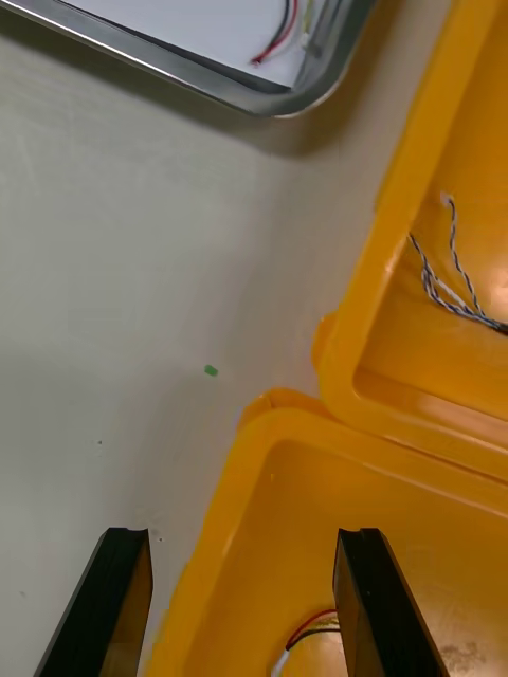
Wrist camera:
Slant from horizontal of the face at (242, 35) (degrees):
1°
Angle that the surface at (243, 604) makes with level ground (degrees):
1°
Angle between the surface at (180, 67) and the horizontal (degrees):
37°
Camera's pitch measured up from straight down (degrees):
7°
